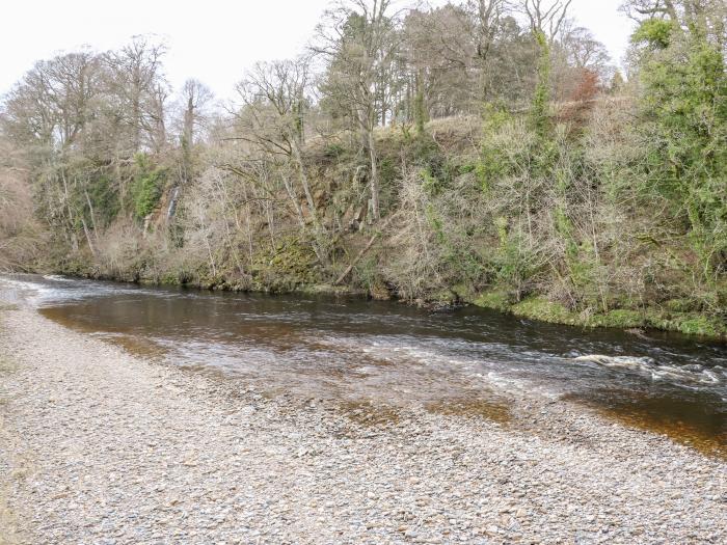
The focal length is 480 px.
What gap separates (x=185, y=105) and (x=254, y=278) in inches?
1146

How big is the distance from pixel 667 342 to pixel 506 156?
13.1 meters

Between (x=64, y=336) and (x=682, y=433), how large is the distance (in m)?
22.0

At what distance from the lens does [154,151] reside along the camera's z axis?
5275 cm

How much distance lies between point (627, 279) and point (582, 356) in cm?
589

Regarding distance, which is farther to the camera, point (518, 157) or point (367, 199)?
point (367, 199)

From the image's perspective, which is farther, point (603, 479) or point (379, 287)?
point (379, 287)

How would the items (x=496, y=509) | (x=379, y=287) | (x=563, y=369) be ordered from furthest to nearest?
(x=379, y=287)
(x=563, y=369)
(x=496, y=509)

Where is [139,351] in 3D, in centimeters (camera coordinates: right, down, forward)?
(-850, 300, 1833)

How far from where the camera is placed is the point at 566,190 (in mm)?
23969

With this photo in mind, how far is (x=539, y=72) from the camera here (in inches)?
1254

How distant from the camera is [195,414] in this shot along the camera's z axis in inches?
470

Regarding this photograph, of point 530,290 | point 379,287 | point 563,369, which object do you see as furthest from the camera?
point 379,287

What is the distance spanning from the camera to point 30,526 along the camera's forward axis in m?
7.29

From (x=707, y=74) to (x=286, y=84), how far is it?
24559 millimetres

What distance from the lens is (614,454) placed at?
9906mm

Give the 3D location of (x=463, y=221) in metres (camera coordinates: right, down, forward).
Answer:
(5.74, -2.92, 27.64)

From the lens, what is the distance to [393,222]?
3328 centimetres

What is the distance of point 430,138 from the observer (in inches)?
1503

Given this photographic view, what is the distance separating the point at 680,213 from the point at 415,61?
79.8 ft

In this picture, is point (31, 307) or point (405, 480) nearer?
point (405, 480)

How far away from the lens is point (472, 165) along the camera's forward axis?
31.3 metres

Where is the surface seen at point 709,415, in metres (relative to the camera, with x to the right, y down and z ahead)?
(8.41, 3.48, 11.71)
